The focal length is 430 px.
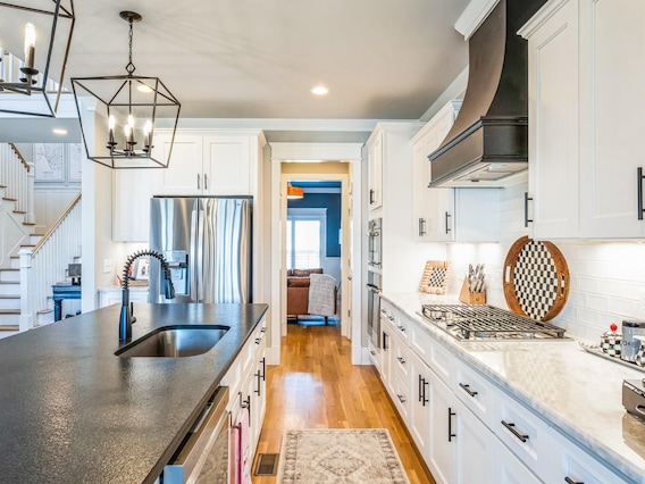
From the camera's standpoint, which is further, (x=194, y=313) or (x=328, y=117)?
(x=328, y=117)

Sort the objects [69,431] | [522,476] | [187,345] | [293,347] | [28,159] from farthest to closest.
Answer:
[28,159], [293,347], [187,345], [522,476], [69,431]

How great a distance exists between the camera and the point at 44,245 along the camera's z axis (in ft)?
18.5

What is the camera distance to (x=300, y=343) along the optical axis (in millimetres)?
5636

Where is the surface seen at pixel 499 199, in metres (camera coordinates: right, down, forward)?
(1.18, -0.29, 2.91)

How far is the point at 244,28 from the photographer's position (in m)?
2.62

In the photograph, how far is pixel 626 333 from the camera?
63.5 inches

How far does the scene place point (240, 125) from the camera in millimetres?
4579

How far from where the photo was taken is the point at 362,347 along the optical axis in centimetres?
475

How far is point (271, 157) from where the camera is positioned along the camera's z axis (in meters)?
4.75

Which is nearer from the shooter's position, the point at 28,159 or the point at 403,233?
the point at 403,233

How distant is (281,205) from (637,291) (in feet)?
12.6

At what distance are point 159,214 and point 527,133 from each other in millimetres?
3134

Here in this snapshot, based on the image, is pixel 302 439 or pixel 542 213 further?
pixel 302 439

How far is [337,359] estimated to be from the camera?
194 inches

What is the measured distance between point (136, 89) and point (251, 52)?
1.39 m

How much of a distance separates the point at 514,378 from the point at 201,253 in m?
3.04

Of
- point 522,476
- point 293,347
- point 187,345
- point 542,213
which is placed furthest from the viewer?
point 293,347

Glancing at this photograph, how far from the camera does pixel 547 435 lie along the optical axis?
3.96 feet

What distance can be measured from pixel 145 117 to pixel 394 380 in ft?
11.8

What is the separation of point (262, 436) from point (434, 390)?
1.33 m

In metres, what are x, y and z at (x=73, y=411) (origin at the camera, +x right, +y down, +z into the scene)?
(-0.62, 0.42, 1.04)

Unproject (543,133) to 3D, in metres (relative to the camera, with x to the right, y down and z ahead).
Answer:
(0.89, -0.44, 1.75)
